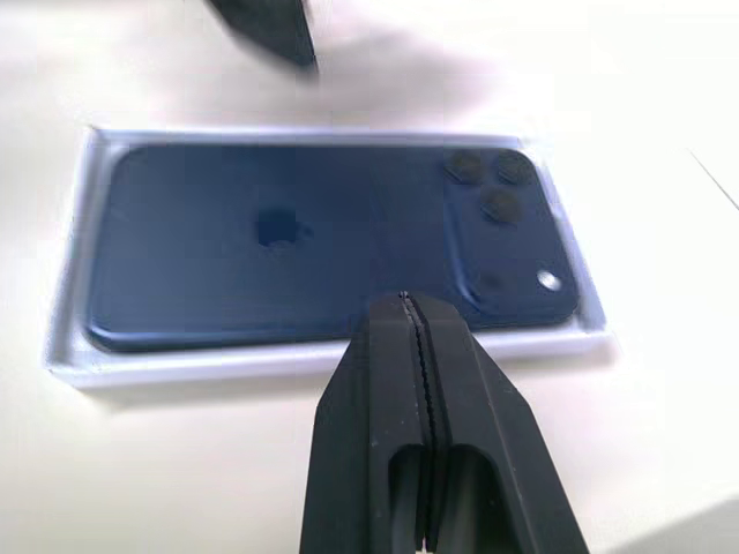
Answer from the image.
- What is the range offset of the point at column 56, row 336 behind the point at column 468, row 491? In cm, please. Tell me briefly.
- 8.5 cm, approximately.
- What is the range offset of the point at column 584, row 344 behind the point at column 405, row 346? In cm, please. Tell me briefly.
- 10.2 cm, approximately.
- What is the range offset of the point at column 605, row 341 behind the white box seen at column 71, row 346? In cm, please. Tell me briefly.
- 3.6 cm, approximately.
